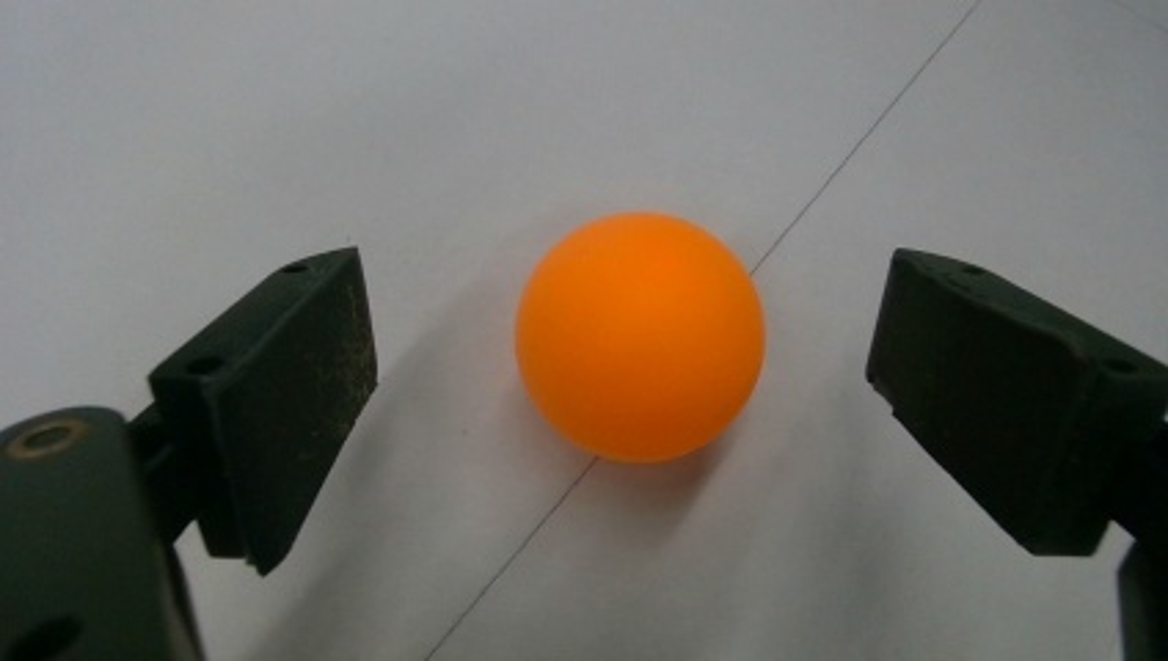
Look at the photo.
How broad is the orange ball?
3.7 centimeters
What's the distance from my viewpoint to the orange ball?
8.1 centimeters
